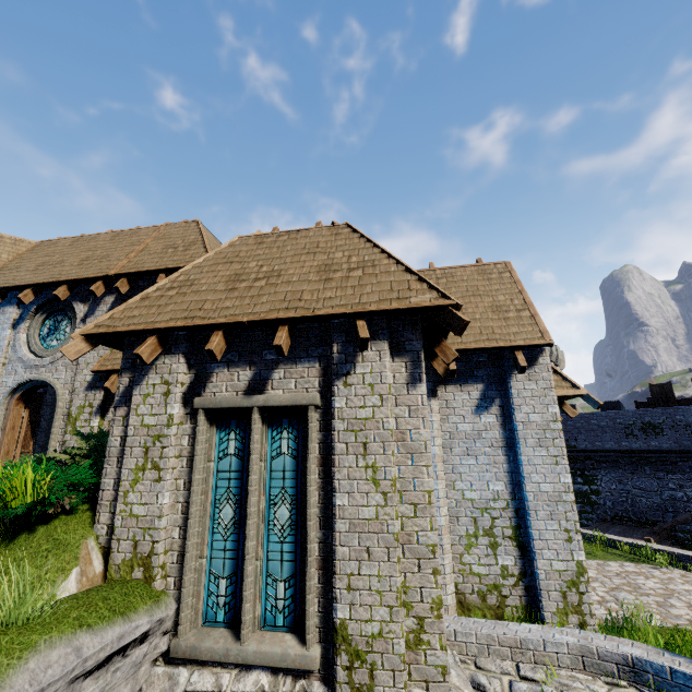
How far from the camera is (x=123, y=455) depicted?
628cm

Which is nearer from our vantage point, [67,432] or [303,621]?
[303,621]

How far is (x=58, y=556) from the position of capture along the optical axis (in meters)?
5.85

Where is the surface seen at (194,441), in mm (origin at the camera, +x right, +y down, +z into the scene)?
(-2723, 1717, 6323)

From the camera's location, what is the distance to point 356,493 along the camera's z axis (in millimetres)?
5408

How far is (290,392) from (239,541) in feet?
8.56

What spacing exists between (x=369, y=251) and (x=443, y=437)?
185 inches

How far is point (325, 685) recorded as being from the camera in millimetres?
4999

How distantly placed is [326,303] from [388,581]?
4378 millimetres

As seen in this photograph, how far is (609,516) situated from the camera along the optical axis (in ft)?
77.1

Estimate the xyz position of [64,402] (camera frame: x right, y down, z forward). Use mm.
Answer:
(-8352, 1660, 10431)

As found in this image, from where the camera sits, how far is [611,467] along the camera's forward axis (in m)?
23.8

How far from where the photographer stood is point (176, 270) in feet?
34.3

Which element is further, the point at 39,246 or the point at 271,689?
the point at 39,246

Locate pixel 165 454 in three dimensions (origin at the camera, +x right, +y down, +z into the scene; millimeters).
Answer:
(-3155, 1892, 6130)

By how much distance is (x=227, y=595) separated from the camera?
18.7ft

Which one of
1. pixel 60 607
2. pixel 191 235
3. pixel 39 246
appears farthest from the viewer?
pixel 39 246

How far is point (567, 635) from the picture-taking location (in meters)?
5.84

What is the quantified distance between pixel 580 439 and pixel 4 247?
33.9 meters

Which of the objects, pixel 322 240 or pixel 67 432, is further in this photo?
pixel 67 432

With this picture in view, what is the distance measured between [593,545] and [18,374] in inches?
778

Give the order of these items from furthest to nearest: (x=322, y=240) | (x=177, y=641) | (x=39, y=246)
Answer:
(x=39, y=246)
(x=322, y=240)
(x=177, y=641)

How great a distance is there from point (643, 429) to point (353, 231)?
2502 cm
